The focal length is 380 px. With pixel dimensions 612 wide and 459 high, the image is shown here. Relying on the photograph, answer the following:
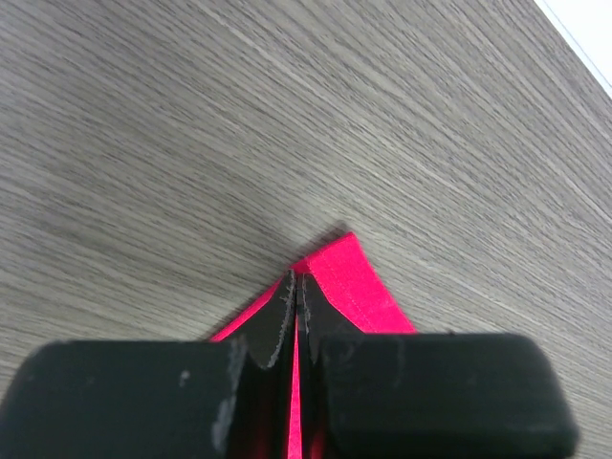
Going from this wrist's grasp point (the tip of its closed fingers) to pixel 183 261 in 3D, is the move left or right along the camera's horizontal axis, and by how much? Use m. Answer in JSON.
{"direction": "left", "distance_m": 0.043}

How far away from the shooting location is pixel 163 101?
0.122m

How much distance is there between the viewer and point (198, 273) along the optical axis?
14.3cm

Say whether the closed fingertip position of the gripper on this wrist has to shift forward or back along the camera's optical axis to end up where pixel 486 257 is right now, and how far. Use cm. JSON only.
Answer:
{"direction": "forward", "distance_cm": 3.7}

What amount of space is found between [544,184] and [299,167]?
12.7cm

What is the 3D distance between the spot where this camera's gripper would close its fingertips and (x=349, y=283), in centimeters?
2.6

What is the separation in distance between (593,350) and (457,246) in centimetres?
14.8

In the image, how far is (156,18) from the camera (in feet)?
0.376

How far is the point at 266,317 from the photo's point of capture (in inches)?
3.74

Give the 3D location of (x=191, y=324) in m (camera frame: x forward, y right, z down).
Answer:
(0.148, -0.046, 0.037)

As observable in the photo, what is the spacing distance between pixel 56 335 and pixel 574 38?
24.3 cm

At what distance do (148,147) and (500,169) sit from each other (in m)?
0.151

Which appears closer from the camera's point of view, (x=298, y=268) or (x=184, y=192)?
(x=184, y=192)

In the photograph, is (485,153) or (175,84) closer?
(175,84)

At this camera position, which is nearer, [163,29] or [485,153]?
[163,29]

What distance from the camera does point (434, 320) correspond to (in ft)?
0.618

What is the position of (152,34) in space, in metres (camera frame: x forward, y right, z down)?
(0.116, -0.048, -0.061)

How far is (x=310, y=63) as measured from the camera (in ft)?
0.436

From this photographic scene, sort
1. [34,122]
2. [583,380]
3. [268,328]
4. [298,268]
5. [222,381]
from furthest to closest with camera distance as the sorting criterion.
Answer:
1. [583,380]
2. [298,268]
3. [34,122]
4. [268,328]
5. [222,381]

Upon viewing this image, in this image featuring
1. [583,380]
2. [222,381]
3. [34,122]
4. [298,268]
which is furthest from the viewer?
[583,380]

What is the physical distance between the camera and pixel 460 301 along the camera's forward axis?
190mm

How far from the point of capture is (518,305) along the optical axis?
8.07 inches

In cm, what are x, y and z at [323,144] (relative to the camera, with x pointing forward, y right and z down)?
(14.3, 0.6, -3.3)

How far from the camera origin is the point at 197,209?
5.34 inches

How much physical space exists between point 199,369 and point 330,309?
0.232ft

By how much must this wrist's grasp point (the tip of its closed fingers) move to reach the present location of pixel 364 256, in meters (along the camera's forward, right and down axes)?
(0.012, 0.028, -0.007)
